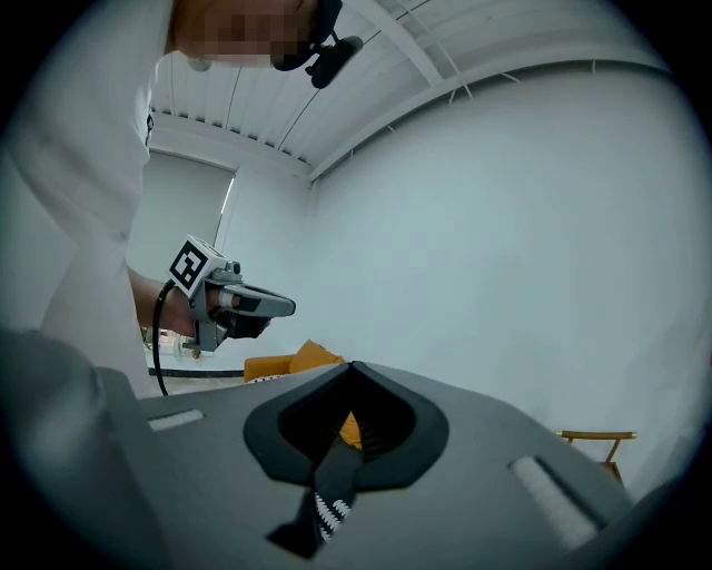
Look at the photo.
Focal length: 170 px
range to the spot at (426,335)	0.88 metres
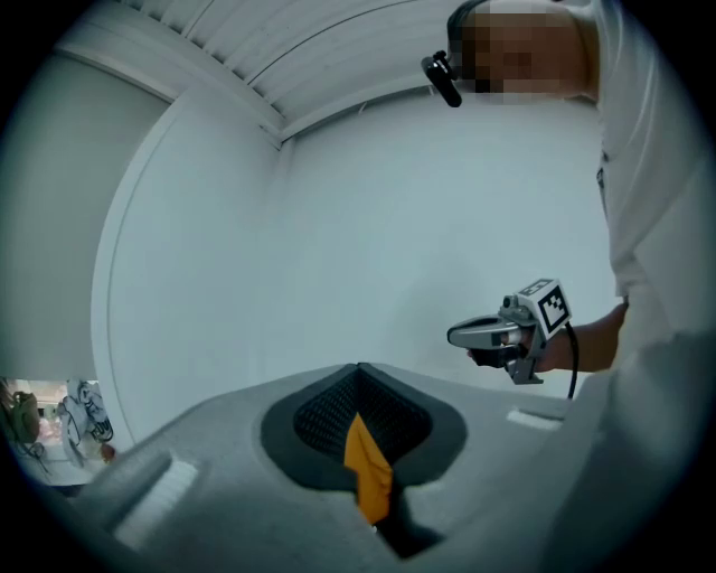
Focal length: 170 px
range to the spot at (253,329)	1.14 metres
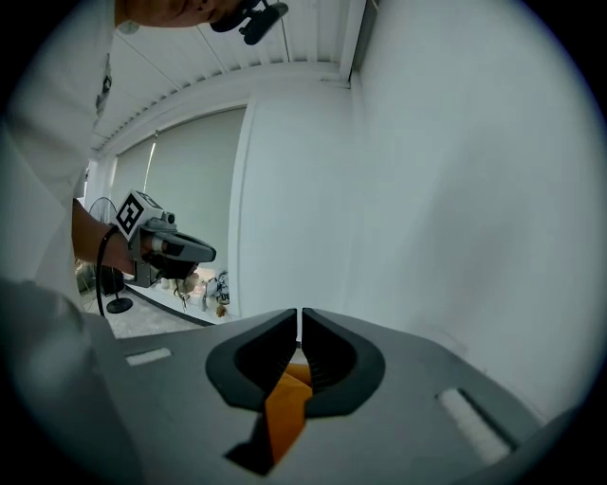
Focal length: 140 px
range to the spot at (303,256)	1.17 metres
